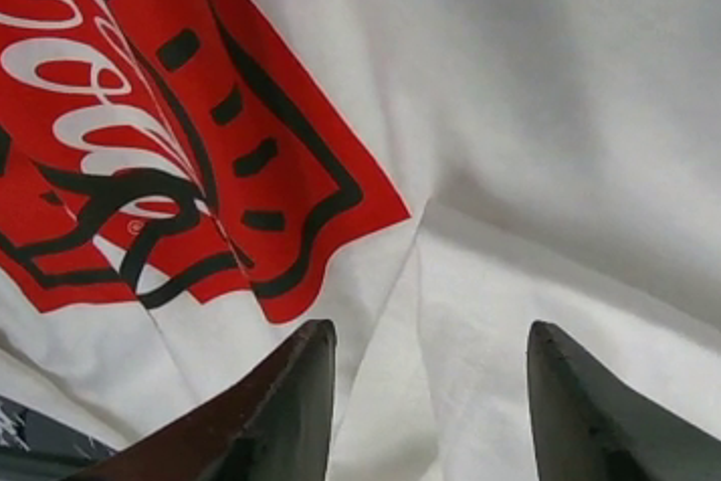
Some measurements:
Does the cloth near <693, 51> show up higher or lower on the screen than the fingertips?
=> higher
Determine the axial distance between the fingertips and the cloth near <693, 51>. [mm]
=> 57 mm
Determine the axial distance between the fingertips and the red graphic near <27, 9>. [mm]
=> 128 mm
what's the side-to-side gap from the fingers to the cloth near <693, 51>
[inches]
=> 2.2 in right
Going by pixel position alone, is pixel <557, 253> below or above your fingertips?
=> above
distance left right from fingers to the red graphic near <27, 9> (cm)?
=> 12.4 cm left
